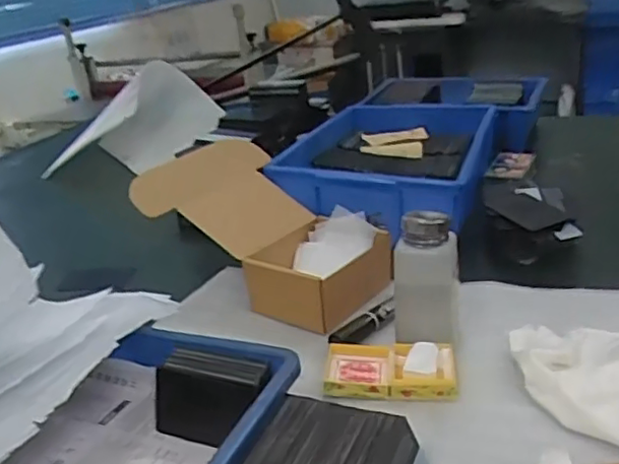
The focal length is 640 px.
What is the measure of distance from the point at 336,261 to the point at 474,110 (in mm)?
473

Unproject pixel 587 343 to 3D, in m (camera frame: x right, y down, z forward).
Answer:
(0.237, 0.095, 0.538)

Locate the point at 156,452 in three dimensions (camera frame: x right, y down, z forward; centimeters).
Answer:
(-11.4, 16.4, 47.8)

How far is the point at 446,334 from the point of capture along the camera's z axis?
1.919ft

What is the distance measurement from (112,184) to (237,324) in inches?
22.16

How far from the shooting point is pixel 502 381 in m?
0.51

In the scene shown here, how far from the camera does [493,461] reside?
437 mm

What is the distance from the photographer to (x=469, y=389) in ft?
1.66

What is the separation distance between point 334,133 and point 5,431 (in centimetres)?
66.4

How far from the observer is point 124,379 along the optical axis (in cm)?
55.8

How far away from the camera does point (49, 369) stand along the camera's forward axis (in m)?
0.46

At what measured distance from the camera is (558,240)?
2.160 ft

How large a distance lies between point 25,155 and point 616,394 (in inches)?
48.98

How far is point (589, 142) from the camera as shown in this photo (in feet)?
3.36

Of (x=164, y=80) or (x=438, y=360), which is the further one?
(x=164, y=80)

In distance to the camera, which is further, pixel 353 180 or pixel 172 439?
pixel 353 180

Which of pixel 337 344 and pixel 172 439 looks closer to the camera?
pixel 172 439

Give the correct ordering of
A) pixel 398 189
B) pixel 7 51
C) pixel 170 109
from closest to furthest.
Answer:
pixel 398 189 → pixel 170 109 → pixel 7 51

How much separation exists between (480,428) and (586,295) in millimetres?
228

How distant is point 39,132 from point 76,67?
0.31 metres

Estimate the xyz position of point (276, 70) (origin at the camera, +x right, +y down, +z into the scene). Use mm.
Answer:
(-131, -655, 2589)

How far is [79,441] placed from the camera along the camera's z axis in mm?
501

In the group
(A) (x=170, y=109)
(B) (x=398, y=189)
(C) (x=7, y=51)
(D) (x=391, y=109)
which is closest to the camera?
(B) (x=398, y=189)
